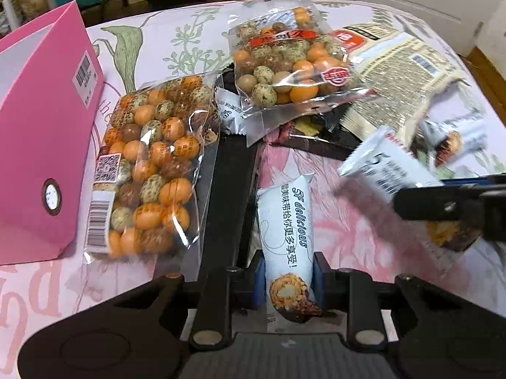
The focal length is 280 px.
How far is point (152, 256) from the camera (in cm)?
15.1
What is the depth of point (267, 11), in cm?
32.4
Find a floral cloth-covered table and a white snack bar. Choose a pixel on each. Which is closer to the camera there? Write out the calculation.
Floral cloth-covered table: pixel (486, 267), depth ≈ 18.5 cm
White snack bar: pixel (287, 231), depth ≈ 14.0 cm
Compare the depths: 14.0 < 18.5
Closer: white snack bar
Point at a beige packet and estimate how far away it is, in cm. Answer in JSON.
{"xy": [401, 75], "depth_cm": 21.1}
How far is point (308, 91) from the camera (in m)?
0.183
